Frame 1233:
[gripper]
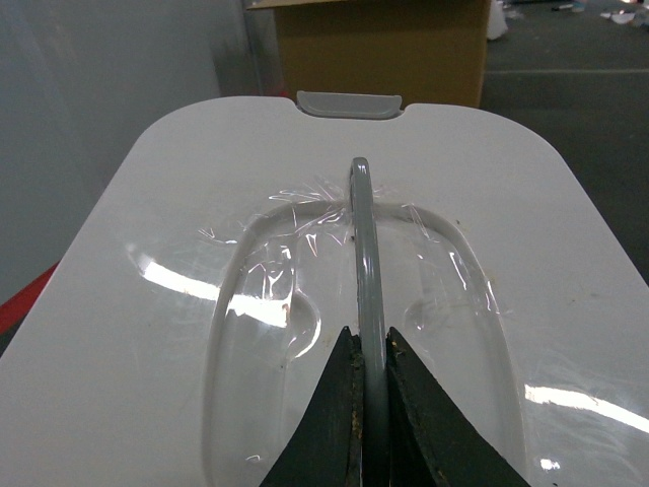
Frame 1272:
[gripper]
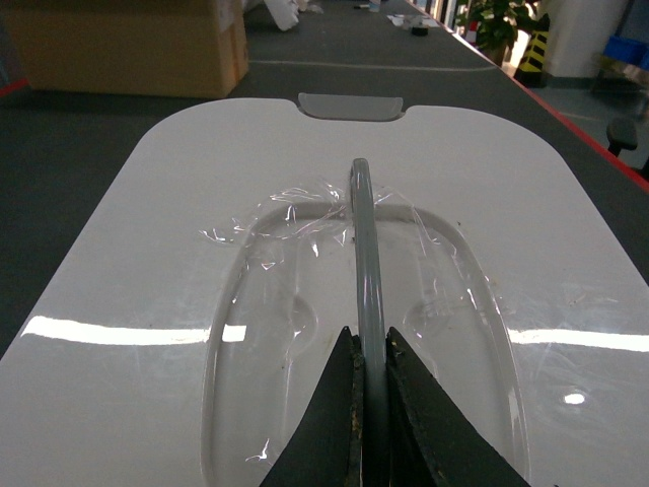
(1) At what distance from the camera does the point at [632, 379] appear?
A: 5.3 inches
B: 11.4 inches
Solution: A
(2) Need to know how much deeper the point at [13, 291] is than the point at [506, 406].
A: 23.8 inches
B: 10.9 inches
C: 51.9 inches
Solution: B
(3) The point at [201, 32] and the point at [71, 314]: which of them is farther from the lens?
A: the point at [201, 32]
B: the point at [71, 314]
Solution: A
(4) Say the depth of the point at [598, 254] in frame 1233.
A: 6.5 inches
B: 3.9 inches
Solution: A
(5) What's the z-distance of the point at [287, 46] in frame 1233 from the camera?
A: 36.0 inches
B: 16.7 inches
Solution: A
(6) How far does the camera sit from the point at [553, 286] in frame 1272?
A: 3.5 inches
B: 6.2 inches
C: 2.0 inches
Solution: B
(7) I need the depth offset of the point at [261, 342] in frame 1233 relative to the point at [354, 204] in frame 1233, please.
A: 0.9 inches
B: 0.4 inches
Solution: A
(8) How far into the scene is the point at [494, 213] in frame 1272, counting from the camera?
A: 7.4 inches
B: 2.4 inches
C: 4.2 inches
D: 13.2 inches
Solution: A
